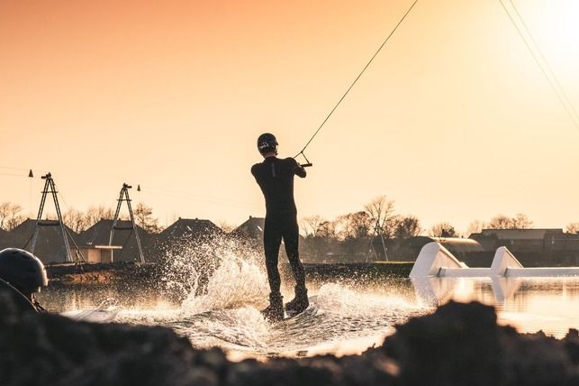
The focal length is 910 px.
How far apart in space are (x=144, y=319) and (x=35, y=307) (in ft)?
9.11

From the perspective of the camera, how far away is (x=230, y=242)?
69.8ft

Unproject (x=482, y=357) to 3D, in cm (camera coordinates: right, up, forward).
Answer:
(92, -78, 426)

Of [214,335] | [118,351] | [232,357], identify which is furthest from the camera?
[214,335]

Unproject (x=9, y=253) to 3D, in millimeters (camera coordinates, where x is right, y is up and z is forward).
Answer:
(-3314, -732, 11102)

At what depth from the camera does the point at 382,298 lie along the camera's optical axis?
17.3m

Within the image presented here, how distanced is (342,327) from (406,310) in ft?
8.05

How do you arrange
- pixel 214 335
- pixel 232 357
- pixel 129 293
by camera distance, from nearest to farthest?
pixel 232 357
pixel 214 335
pixel 129 293

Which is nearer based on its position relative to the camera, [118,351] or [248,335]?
[118,351]

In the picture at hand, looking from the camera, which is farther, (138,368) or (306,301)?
(306,301)

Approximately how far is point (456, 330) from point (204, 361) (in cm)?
159

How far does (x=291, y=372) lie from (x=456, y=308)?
3.37ft

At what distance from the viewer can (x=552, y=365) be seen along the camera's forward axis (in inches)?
179

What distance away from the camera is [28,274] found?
11.0 m

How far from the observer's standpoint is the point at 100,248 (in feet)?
267

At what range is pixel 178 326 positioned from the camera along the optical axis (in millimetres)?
11424

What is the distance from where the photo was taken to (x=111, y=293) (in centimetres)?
2999

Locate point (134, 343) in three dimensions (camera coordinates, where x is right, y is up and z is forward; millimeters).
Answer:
(-985, -958, 5865)

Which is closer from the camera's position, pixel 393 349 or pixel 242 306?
pixel 393 349

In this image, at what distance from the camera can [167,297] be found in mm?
24030

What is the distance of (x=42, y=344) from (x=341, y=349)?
3531 mm

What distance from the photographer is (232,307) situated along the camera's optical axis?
14862mm

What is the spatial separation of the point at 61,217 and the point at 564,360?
68.5 m
